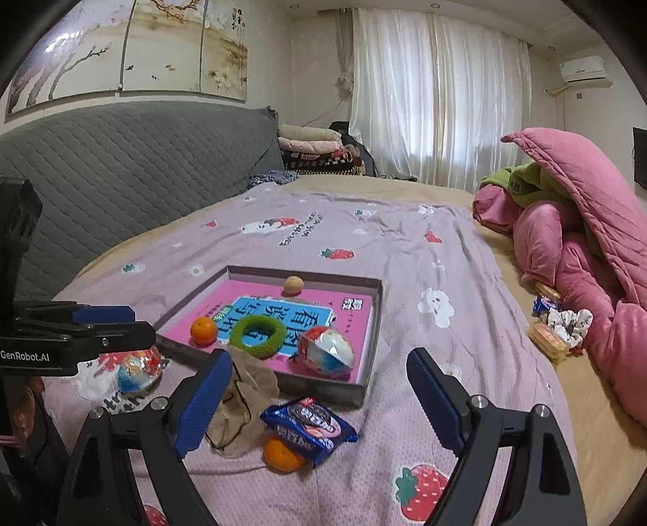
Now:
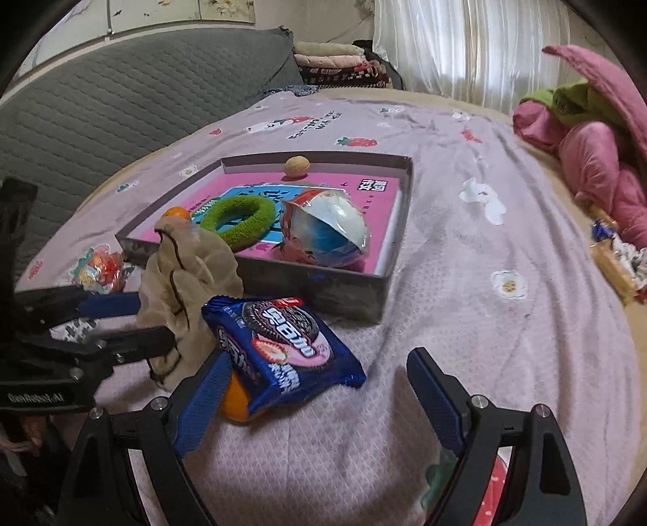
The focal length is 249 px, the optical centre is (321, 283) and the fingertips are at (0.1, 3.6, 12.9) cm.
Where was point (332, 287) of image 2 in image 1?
[331, 389]
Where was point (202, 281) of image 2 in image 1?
[253, 388]
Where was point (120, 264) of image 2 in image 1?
[159, 358]
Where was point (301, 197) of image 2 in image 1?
[312, 334]
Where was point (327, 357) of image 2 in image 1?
[340, 430]
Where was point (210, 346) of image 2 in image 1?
[263, 427]
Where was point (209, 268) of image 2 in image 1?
[254, 379]
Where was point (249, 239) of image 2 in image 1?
[270, 353]
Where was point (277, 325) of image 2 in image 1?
[309, 417]
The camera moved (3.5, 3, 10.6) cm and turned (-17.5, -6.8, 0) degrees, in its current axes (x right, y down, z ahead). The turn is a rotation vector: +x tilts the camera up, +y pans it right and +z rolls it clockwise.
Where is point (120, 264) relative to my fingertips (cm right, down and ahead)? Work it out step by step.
Same point in image 1: (159, 358)
Lens distortion: too large to triangulate
Depth by eye ≈ 19.6 cm
Right of the camera ≈ -20.9 cm
Down from the camera ≈ -1.9 cm
From the fingertips = (right, down, depth) - fingertips = (-20.9, -1.9, 19.6) - (0.1, 3.6, 12.9) = (-21.0, -5.5, 6.7) cm
Between the fingers? no
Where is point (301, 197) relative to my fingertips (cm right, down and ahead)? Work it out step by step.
Same point in image 1: (312, 334)
Lens distortion: too large to triangulate
Depth by eye ≈ 15.4 cm
Right of the camera ≈ -1.3 cm
Down from the camera ≈ -5.5 cm
From the fingertips = (right, down, depth) - fingertips = (-1.3, -5.5, 15.4) - (0.1, 3.6, 12.9) = (-1.4, -9.1, 2.5) cm
Between the fingers? no
